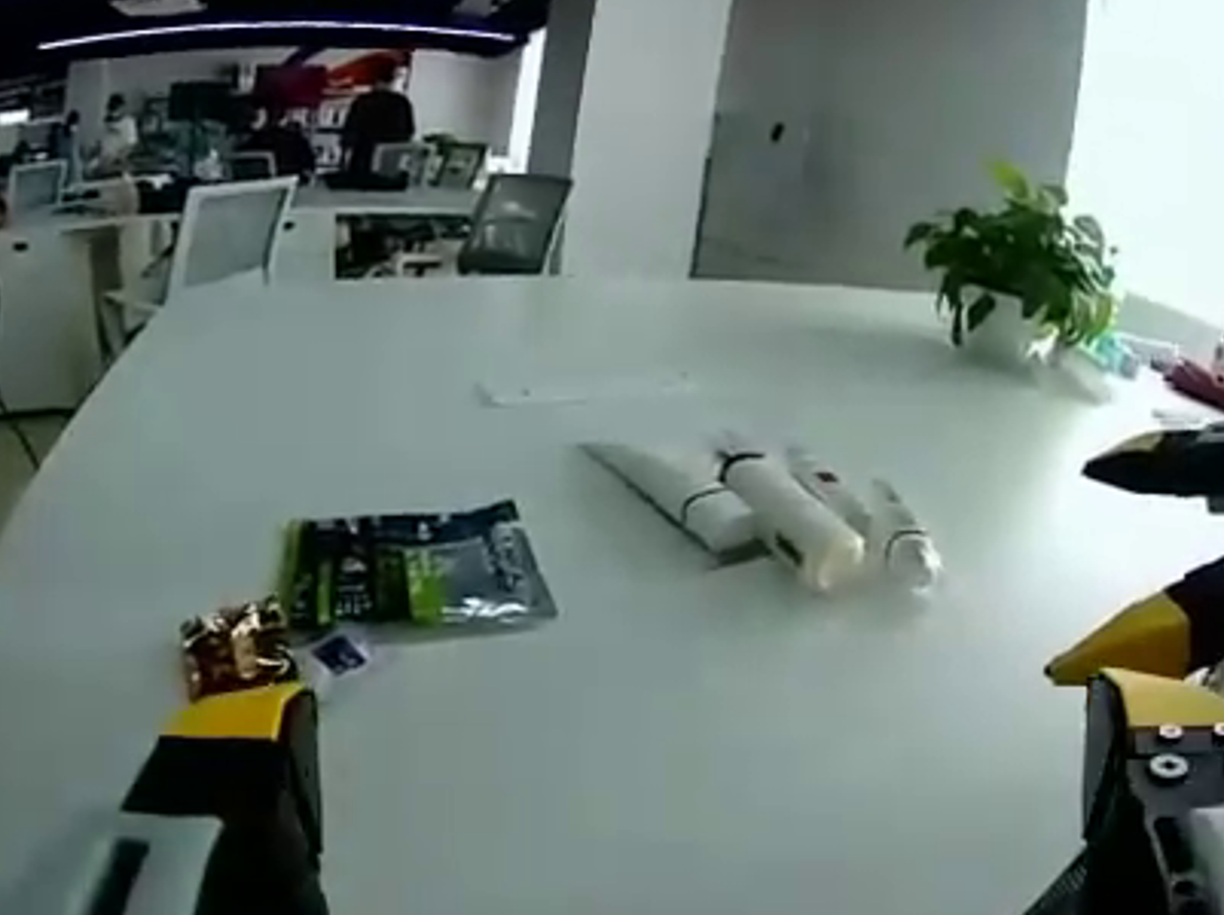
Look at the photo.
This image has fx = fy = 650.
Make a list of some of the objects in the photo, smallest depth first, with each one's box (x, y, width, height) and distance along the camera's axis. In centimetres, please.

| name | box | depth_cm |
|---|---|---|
| gold foil packet | [180, 598, 116, 104] | 23.9 |
| small white packet | [293, 625, 98, 80] | 26.7 |
| white tube | [717, 433, 147, 159] | 39.5 |
| white tube | [873, 479, 70, 113] | 41.2 |
| white tube | [580, 442, 180, 113] | 44.1 |
| white tube | [788, 445, 85, 95] | 48.8 |
| green potted plant | [904, 165, 213, 198] | 98.8 |
| office chair | [104, 177, 192, 168] | 134.7 |
| office chair | [455, 174, 116, 100] | 228.5 |

